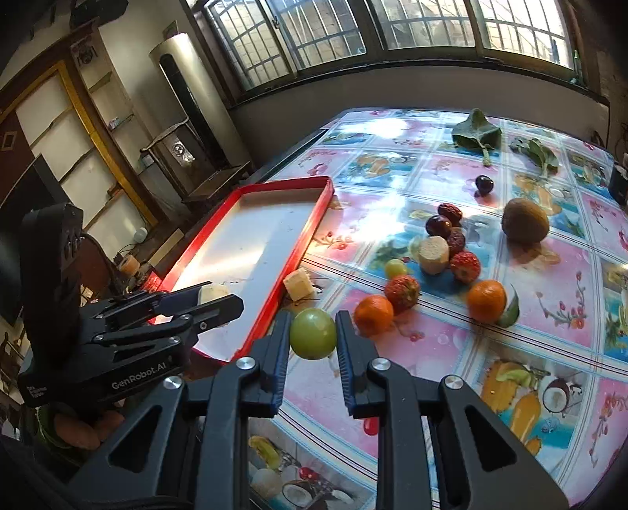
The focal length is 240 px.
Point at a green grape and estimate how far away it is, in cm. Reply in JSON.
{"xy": [313, 334], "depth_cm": 10.6}
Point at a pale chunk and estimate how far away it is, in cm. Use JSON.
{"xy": [212, 292], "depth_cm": 17.7}
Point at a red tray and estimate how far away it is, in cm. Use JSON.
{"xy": [251, 251], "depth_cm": 32.4}
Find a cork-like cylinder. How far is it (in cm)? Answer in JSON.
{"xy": [433, 254], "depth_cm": 20.0}
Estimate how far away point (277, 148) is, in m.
1.80
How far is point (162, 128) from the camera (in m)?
1.56
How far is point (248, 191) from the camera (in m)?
0.43
